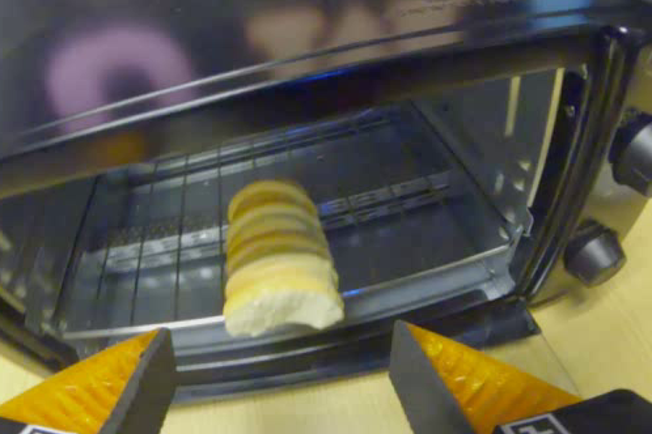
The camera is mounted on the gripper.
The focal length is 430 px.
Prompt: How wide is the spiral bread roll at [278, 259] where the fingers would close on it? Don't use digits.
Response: Forty-three millimetres.

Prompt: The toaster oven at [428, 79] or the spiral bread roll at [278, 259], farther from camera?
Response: The spiral bread roll.

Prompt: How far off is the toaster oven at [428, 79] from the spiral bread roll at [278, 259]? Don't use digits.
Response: One hundred millimetres.

